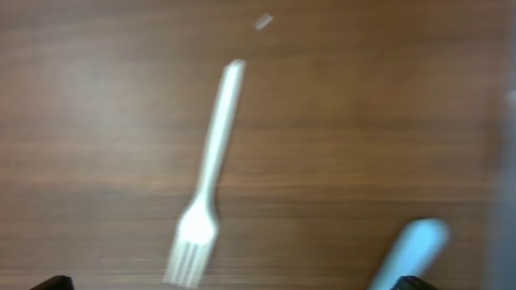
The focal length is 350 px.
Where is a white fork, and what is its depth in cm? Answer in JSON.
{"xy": [206, 179], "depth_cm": 26.5}
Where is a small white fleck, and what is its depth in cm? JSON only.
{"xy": [263, 23], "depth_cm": 25.5}
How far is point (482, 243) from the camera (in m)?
0.25
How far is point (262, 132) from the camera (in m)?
0.26
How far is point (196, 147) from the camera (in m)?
0.27
